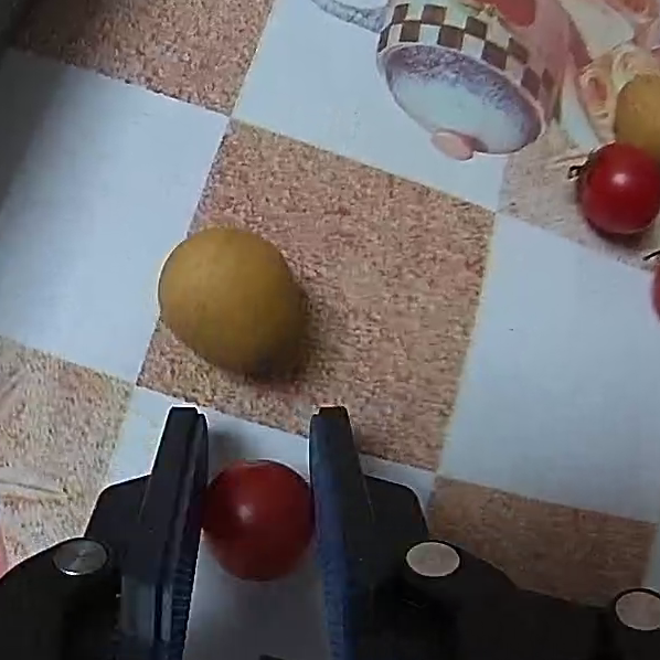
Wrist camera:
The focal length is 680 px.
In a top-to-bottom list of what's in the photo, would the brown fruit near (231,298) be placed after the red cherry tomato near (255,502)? No.
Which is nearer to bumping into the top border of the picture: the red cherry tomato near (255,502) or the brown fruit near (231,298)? The brown fruit.
